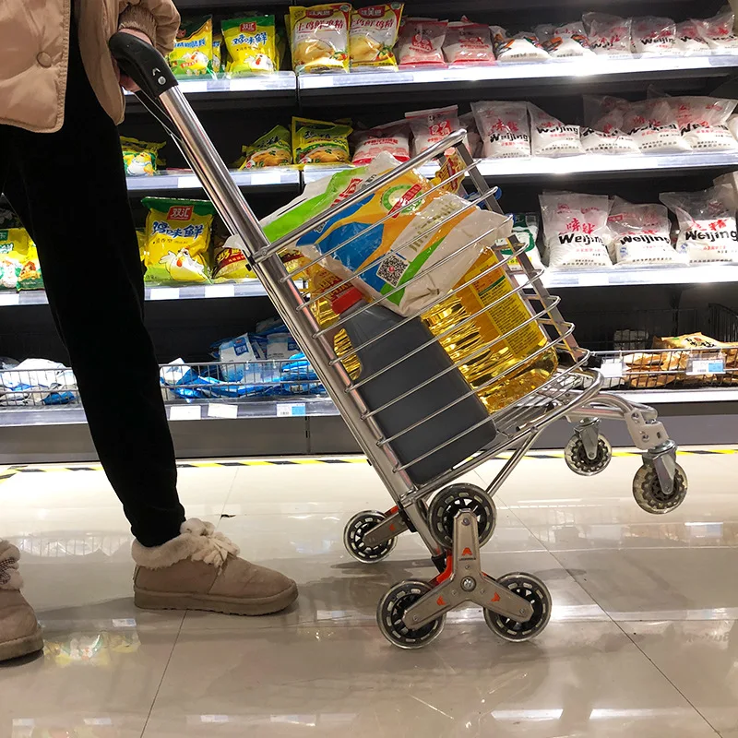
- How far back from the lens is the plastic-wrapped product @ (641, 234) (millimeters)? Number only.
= 2804
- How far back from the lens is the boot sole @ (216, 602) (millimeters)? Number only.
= 1811
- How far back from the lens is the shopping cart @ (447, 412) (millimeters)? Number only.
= 1661
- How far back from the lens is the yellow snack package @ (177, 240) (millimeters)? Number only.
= 2776
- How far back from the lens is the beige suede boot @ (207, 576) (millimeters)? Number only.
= 1810
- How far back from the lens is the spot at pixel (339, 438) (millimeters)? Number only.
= 2729
